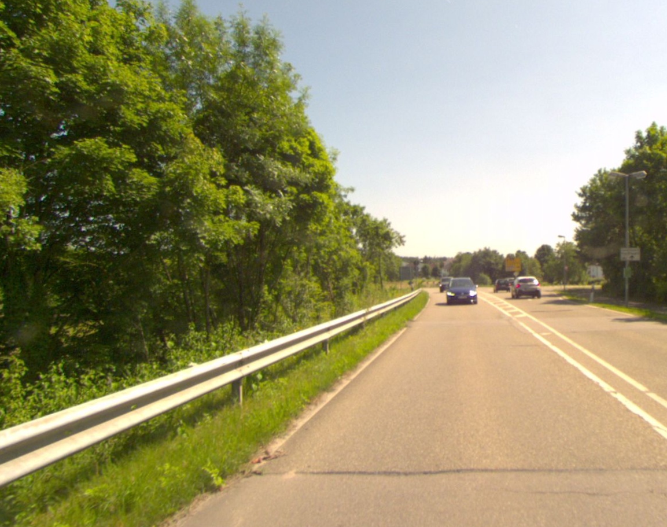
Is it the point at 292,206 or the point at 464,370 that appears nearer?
the point at 464,370

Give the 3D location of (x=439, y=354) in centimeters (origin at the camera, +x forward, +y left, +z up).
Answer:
(1117, -236, -198)

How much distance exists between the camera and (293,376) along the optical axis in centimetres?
889

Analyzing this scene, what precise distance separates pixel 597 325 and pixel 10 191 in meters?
13.4

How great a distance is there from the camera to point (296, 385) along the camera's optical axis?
8.11 m

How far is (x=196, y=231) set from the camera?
11.9 metres

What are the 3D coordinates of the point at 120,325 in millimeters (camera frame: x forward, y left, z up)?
(14968, 5050, -1601)

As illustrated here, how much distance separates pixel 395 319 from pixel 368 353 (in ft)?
28.6

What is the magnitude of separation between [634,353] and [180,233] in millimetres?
9472

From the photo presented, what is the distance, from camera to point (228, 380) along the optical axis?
20.6 ft

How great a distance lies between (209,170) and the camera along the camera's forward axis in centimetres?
1253

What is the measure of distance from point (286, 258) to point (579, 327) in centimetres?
1023

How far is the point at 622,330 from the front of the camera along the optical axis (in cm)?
1246

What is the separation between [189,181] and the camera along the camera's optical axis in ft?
39.0

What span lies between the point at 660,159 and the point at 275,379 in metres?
27.0

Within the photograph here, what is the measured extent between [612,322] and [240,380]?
12386 millimetres

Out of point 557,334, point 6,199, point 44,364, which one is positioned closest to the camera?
point 6,199

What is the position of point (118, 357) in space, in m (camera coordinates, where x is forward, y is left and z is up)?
(15.44, 5.27, -2.47)

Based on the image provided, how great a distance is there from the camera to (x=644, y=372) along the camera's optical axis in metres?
7.26

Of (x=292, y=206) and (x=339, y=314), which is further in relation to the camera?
(x=339, y=314)

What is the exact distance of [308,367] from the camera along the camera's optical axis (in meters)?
9.47

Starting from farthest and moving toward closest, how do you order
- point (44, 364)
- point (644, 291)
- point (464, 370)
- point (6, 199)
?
1. point (644, 291)
2. point (44, 364)
3. point (6, 199)
4. point (464, 370)

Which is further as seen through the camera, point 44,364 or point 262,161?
point 262,161
